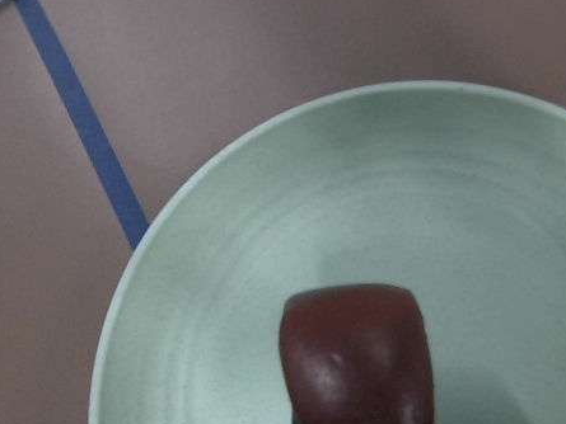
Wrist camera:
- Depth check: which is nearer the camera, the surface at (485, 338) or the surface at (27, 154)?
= surface at (485, 338)
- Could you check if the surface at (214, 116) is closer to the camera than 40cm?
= Yes.
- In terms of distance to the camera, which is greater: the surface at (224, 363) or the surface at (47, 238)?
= surface at (47, 238)
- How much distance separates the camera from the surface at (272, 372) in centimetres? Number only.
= 19.7
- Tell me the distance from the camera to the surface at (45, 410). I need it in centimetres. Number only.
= 21.8
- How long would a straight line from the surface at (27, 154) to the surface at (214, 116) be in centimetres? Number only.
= 7.9
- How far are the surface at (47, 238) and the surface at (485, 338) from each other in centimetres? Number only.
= 16.6
